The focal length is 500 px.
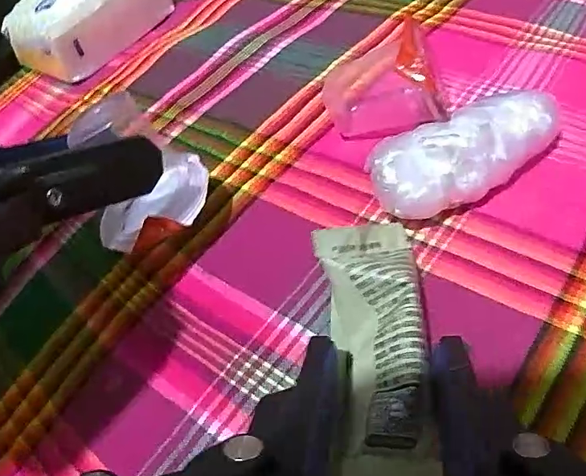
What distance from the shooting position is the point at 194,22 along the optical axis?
307mm

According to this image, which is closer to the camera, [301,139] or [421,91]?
[421,91]

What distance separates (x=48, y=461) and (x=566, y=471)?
0.151m

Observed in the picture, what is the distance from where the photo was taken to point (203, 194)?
16.7cm

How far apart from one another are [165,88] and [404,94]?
15.3cm

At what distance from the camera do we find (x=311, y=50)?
0.245 metres

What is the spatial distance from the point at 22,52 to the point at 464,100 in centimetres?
32.6

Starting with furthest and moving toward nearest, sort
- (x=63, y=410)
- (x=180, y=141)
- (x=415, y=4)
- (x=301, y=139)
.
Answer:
(x=415, y=4)
(x=180, y=141)
(x=301, y=139)
(x=63, y=410)

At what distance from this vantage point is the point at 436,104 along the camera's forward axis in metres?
0.161

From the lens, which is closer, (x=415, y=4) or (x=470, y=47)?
(x=470, y=47)

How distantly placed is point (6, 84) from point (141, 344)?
32.2 centimetres

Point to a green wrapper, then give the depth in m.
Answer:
(379, 309), 0.126 m

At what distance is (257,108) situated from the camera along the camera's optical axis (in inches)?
8.81

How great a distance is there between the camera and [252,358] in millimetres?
145

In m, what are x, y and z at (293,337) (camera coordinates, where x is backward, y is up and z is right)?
(-0.145, -0.029, 0.000)

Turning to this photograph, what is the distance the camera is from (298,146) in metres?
0.198

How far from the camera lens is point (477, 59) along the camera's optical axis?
208 millimetres

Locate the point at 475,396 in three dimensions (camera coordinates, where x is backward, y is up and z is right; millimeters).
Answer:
(-90, -32, 35)
